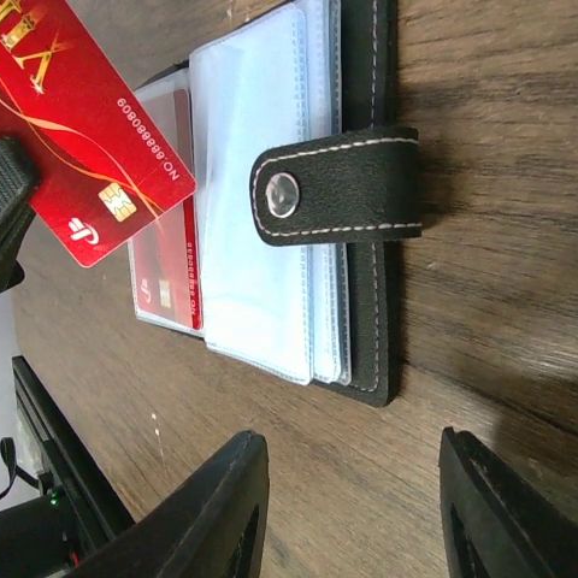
The distance from the fingertips to the red card @ <41, 84> is 14 centimetres.
Depth aside, aligning with the black card holder @ <357, 199> needs a move of 0 centimetres right and 5 centimetres up.
